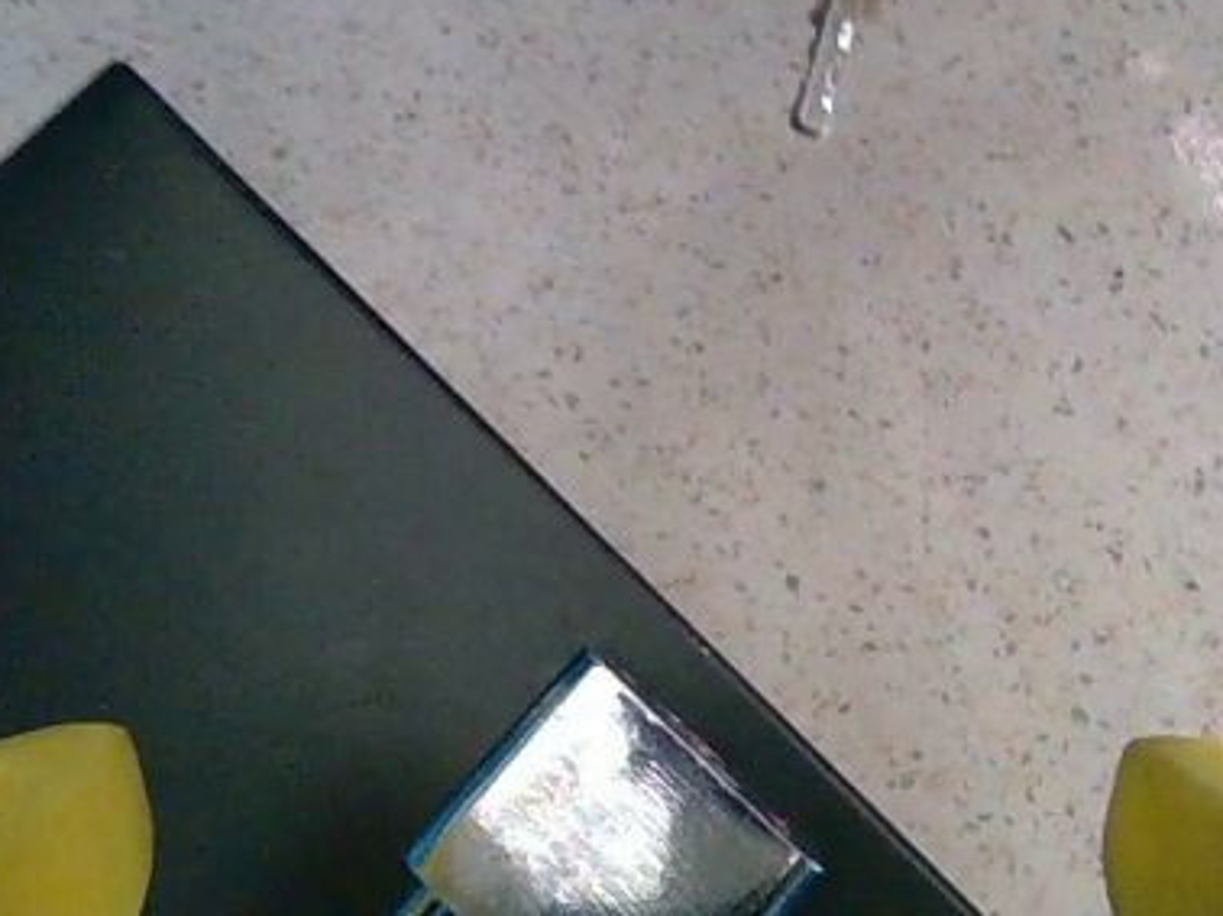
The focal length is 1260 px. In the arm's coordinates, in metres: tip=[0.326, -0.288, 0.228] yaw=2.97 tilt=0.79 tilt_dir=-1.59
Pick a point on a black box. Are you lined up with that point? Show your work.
Black box: at (56, 509)
Going straight down, the gripper lands at: (663, 796)
Error right in the picture ≈ -0.070 m
Error up in the picture ≈ 0.029 m
Picture right, in the arm's axes = (cos(yaw), sin(yaw)) = (cos(2.97), sin(2.97)) = (-0.985, 0.171)
Picture up, in the arm's axes = (-sin(yaw), cos(yaw)) = (-0.171, -0.985)
Move = error right * picture right + error up * picture up = -0.070 * (-0.985, 0.171) + 0.029 * (-0.171, -0.985) = (0.064, -0.041) m
Target = tip + move = (0.326, -0.288) + (0.064, -0.041) = (0.390, -0.329) m
Length of the move = sqrt(0.064^2 + (-0.041)^2) = 0.076 m
Lined up (within 0.02 m)? 0.076 >= 0.02, so no
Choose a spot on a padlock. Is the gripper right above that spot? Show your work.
Padlock: at (606, 859)
Going straight down, the gripper lands at: (663, 796)
Error right in the picture ≈ -0.005 m
Error up in the picture ≈ -0.006 m
Picture right, in the arm's axes = (cos(yaw), sin(yaw)) = (cos(2.97), sin(2.97)) = (-0.985, 0.171)
Picture up, in the arm's axes = (-sin(yaw), cos(yaw)) = (-0.171, -0.985)
Move = error right * picture right + error up * picture up = -0.005 * (-0.985, 0.171) + (-0.006) * (-0.171, -0.985) = (0.006, 0.005) m
Target = tip + move = (0.326, -0.288) + (0.006, 0.005) = (0.332, -0.283) m
Length of the move = sqrt(0.006^2 + 0.005^2) = 0.008 m
Lined up (within 0.02 m)? 0.008 < 0.02, so yes
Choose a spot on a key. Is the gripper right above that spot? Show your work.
Key: at (836, 43)
Going straight down, the gripper lands at: (663, 796)
Error right in the picture ≈ 0.020 m
Error up in the picture ≈ 0.071 m
Picture right, in the arm's axes = (cos(yaw), sin(yaw)) = (cos(2.97), sin(2.97)) = (-0.985, 0.171)
Picture up, in the arm's axes = (-sin(yaw), cos(yaw)) = (-0.171, -0.985)
Move = error right * picture right + error up * picture up = 0.020 * (-0.985, 0.171) + 0.071 * (-0.171, -0.985) = (-0.032, -0.067) m
Target = tip + move = (0.326, -0.288) + (-0.032, -0.067) = (0.294, -0.355) m
Length of the move = sqrt((-0.032)^2 + (-0.067)^2) = 0.074 m
Lined up (within 0.02 m)? 0.074 >= 0.02, so no
